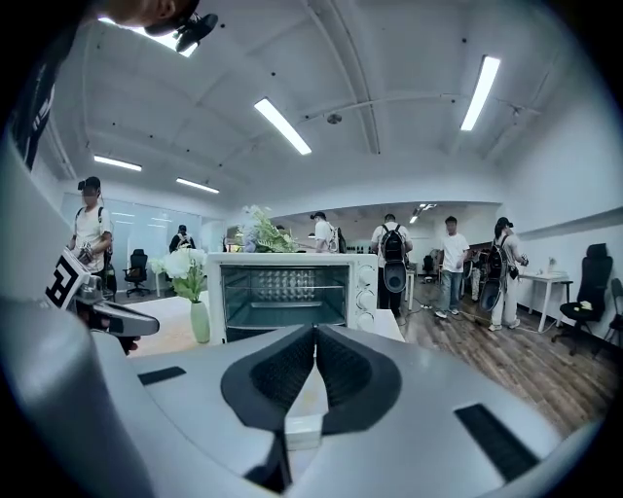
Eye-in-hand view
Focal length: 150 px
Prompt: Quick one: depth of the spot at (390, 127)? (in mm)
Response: Approx. 2301mm

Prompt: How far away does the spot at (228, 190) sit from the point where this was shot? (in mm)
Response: Approx. 4801mm

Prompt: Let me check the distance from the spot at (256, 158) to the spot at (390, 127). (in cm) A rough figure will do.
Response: Approx. 340cm

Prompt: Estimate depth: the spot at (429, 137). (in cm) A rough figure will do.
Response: Approx. 227cm

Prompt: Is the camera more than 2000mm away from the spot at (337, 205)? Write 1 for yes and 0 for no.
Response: 1

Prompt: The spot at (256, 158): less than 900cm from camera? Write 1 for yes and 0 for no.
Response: 1

